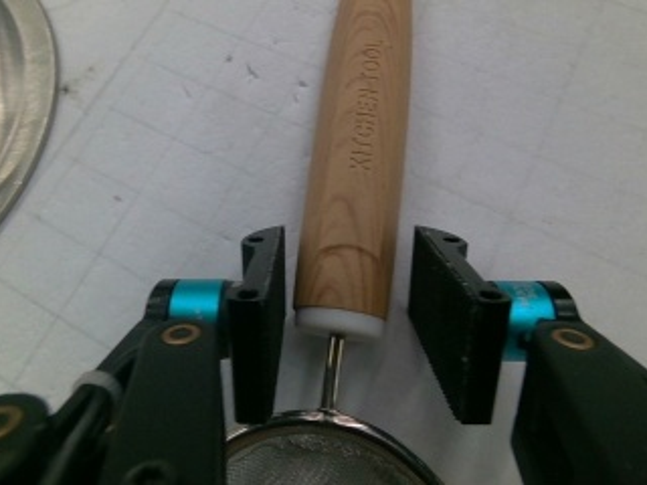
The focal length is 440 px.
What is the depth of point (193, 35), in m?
0.141
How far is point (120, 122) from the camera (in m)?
0.134
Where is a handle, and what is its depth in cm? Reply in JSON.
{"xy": [346, 247], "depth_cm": 9.7}
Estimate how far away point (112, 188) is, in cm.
12.7
